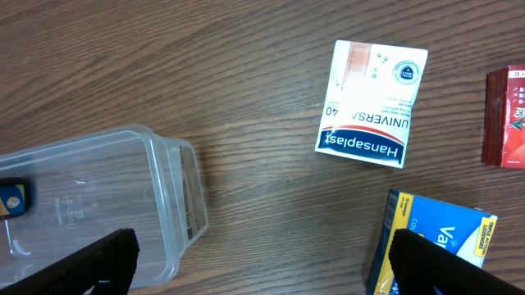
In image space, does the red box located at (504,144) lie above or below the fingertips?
Above
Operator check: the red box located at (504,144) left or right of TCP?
right
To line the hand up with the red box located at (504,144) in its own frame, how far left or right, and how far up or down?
Right 20.9 centimetres, down 2.1 centimetres
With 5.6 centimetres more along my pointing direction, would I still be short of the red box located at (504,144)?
Yes
